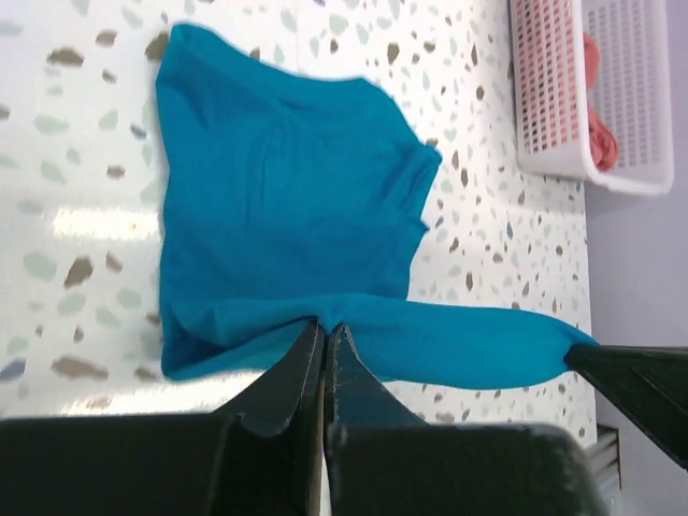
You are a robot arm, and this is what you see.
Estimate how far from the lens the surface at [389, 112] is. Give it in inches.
16.2 inches.
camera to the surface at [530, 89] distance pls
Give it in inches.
20.3 inches.
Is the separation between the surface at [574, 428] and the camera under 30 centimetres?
Nope.
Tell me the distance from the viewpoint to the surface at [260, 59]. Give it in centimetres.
33.6 centimetres.
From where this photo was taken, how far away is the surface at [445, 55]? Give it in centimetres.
47.0 centimetres.
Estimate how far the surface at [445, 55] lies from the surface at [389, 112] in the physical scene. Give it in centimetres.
12.5 centimetres.
